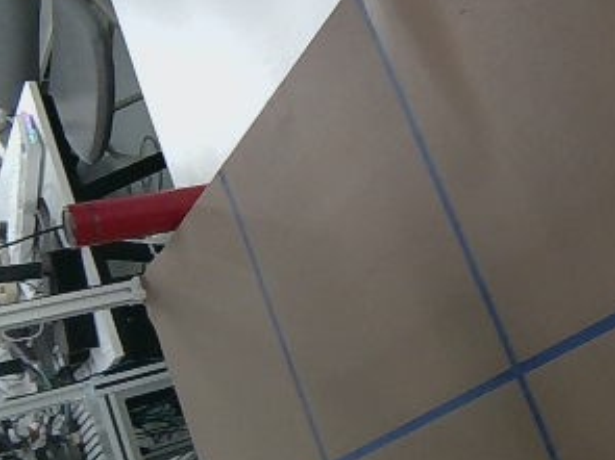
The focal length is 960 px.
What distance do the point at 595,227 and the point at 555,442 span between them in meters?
0.20

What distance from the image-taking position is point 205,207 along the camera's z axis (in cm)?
132.1

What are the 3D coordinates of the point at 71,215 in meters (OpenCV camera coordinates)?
(-0.335, -0.022, 1.444)

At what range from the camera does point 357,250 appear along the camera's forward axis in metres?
1.01

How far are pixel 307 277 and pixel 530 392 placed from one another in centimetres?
37.1

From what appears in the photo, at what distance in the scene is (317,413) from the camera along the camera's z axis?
3.756ft

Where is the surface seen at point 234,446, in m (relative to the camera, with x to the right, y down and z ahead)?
(-0.100, 0.303, 1.380)

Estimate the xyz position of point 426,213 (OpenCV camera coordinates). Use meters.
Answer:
(0.110, -0.015, 0.888)

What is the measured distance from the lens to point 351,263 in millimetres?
1019

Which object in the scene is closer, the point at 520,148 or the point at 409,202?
the point at 520,148

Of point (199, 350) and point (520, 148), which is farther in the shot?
point (199, 350)

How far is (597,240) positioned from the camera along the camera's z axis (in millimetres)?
706

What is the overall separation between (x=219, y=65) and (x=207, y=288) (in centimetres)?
33.2

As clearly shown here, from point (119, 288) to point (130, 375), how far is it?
642mm

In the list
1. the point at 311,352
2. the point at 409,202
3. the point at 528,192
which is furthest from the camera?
the point at 311,352

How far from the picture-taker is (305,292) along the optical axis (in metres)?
1.12

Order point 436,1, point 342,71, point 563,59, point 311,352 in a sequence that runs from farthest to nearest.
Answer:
1. point 311,352
2. point 342,71
3. point 436,1
4. point 563,59

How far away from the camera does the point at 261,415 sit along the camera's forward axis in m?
1.28

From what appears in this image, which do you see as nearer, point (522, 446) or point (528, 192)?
point (528, 192)

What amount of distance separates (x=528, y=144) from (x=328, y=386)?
0.46 m

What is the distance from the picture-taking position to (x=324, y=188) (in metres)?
1.04

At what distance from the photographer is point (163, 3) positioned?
5.148ft

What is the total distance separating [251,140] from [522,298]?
48.1cm
